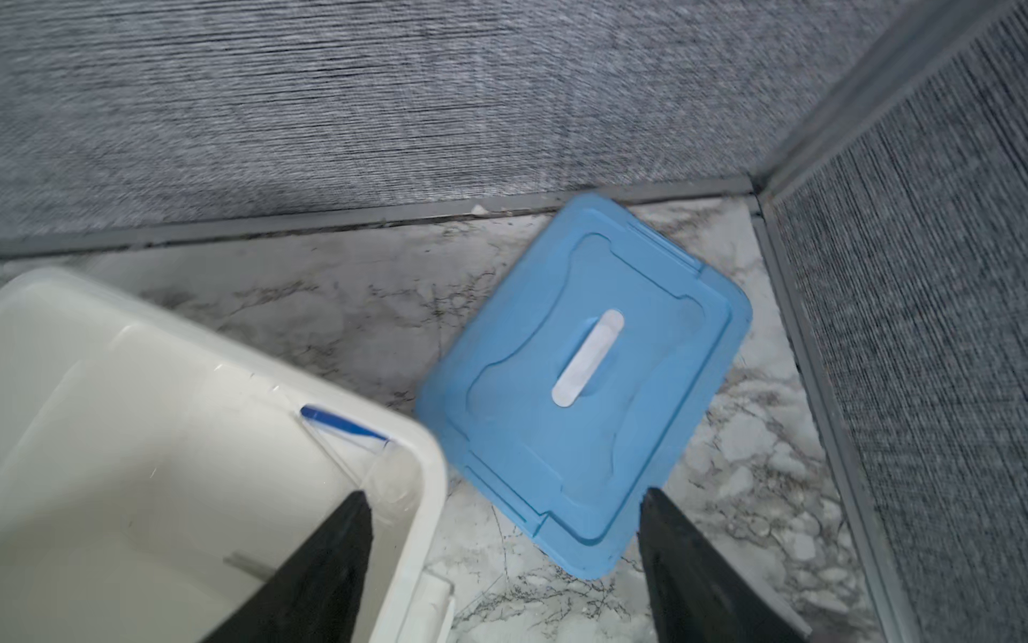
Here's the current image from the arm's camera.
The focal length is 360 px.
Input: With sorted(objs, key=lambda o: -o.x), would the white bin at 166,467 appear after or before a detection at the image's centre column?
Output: after
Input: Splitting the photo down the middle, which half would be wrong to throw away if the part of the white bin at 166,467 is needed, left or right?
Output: left
